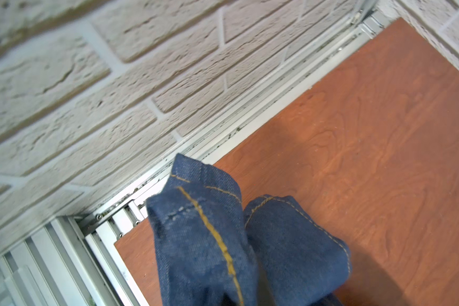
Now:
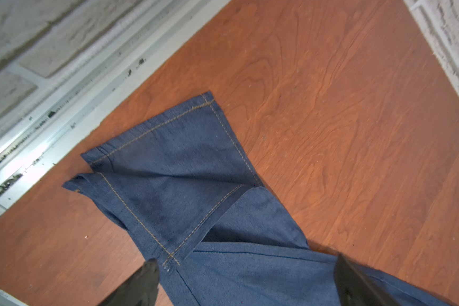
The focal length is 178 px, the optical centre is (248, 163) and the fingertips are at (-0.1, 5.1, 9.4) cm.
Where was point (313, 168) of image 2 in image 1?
[375, 229]
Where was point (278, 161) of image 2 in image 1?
[338, 216]
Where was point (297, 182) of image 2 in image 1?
[357, 240]
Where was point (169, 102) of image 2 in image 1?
[254, 158]
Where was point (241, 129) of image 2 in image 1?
[306, 183]
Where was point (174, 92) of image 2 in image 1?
[259, 151]
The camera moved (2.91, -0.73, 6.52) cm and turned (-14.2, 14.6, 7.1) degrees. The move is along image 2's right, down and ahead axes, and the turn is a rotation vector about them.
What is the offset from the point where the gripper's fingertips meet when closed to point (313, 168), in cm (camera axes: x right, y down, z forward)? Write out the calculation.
In image 1: (375, 229)
Lens distortion: small
Corrected for the turn = (375, 229) rotated by (14.2, -14.6, -7.1) degrees = (315, 166)
Parallax in x = 315 - 313 = 2 px, too small to triangulate
Estimated depth: about 28.6 cm
Right of the camera = (x - centre x) * depth / focal length = (313 - 248) * 28.6 / 178 = 10.4 cm
Down from the camera = (y - centre y) * depth / focal length = (168 - 163) * 28.6 / 178 = 0.8 cm
From the fingertips = (right, down, depth) - fingertips = (10.4, 0.8, 28.6) - (-0.1, 5.1, 9.4) = (10.5, -4.3, 19.2) cm
Between the fingers? no
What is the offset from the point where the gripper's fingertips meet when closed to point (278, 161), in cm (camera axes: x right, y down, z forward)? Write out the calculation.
In image 1: (338, 216)
Lens distortion: small
Corrected for the turn = (338, 216) rotated by (14.2, -14.6, -7.1) degrees = (287, 160)
Parallax in x = 287 - 278 = 9 px, too small to triangulate
Estimated depth: about 26.8 cm
Right of the camera = (x - centre x) * depth / focal length = (278 - 248) * 26.8 / 178 = 4.5 cm
Down from the camera = (y - centre y) * depth / focal length = (161 - 163) * 26.8 / 178 = -0.3 cm
From the fingertips = (right, down, depth) - fingertips = (4.5, -0.3, 26.8) - (-0.1, 5.1, 9.4) = (4.6, -5.4, 17.4) cm
Between the fingers? no
